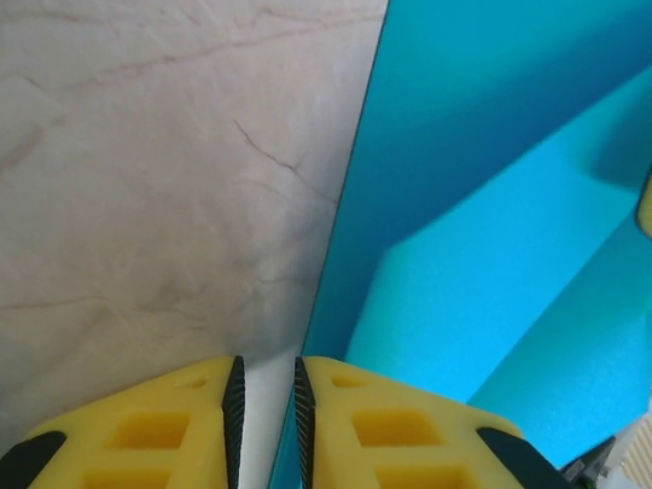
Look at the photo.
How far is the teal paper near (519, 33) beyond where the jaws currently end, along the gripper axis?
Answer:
0.026 m
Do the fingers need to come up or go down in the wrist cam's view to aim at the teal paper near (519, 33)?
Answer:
up
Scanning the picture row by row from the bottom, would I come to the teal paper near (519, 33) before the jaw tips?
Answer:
no
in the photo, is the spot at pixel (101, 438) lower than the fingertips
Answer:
yes
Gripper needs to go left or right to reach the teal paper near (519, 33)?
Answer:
right
